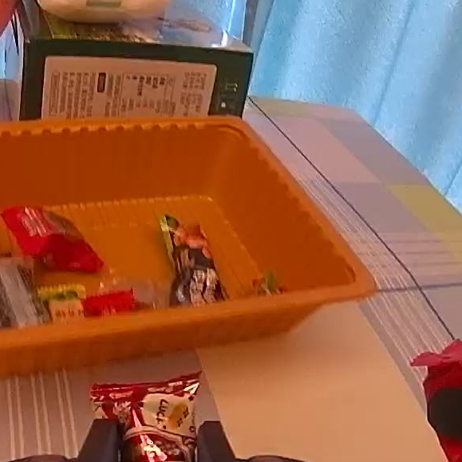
1. For grasp planning purposes, which is wider in reality, the red snack packet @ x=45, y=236 or the orange plastic tray @ x=120, y=175?
The orange plastic tray
2. In image coordinates, is the red snack packet located right or left of the orange plastic tray @ x=120, y=175?
Left
